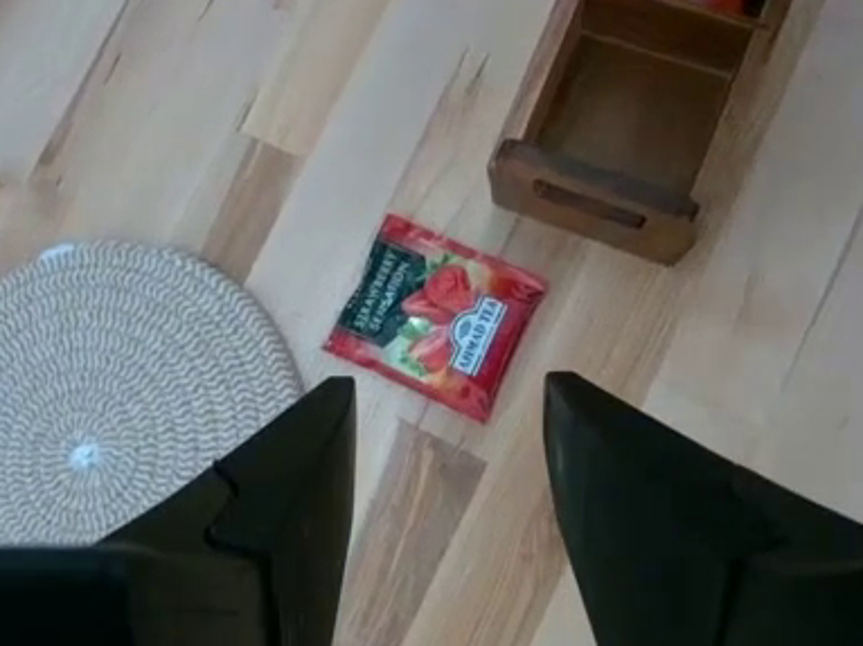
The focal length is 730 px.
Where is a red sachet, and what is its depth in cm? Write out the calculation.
Position in the image: (436, 313)
Edge pixels: (361, 281), (513, 351)
Size in pixels = √((513 - 361)² + (351 - 281)²) = 167 px
Physical size ≈ 7.1 cm
Depth = focal length · physical size / size in pixels = 730 · 7.1 / 167 = 31.0 cm
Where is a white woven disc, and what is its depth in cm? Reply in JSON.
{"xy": [109, 370], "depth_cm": 32.7}
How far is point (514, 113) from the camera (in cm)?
32.0
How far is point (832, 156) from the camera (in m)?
0.290
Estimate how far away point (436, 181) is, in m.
0.321
